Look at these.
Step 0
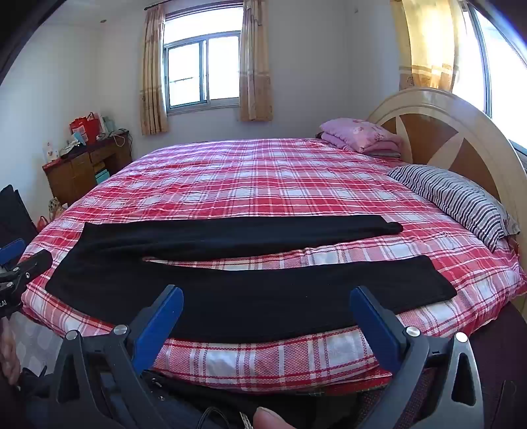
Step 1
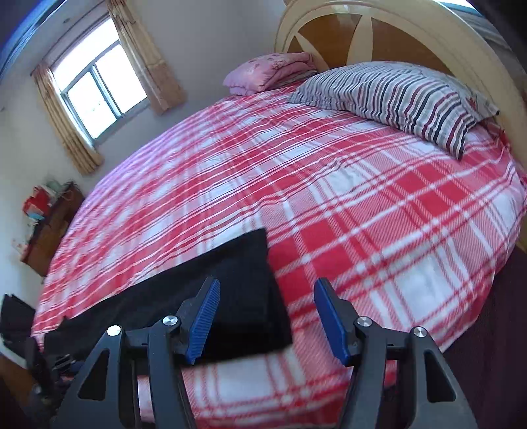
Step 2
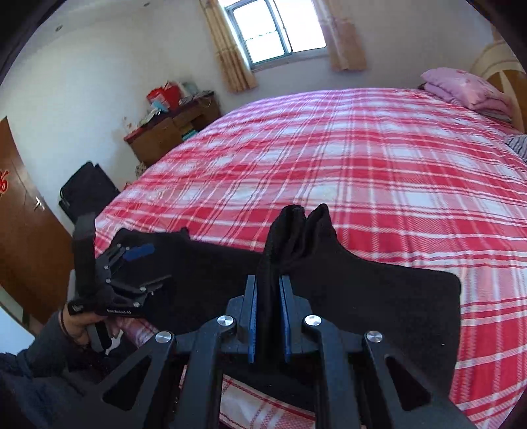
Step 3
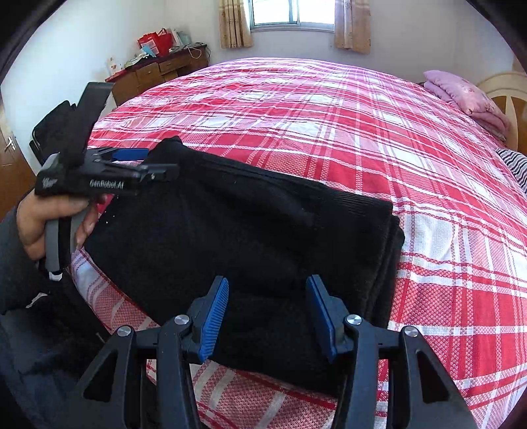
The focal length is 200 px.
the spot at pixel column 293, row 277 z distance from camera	12.3 cm.
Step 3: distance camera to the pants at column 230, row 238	15.0 cm.
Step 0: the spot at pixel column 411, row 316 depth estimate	20.2 cm.
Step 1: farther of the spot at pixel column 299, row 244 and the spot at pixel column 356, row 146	The spot at pixel column 356, row 146.
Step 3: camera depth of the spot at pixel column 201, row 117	33.3 cm.
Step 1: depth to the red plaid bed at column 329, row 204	21.7 cm.
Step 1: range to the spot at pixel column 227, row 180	40.6 cm.
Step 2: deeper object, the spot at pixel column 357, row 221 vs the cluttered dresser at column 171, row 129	The cluttered dresser at column 171, row 129.
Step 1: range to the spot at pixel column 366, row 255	14.9 cm.
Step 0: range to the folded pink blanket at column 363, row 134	103.5 cm.
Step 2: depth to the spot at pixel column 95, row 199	138.7 cm.
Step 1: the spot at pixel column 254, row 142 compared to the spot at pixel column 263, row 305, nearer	The spot at pixel column 263, row 305.
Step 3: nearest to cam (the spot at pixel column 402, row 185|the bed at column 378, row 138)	The spot at pixel column 402, row 185.
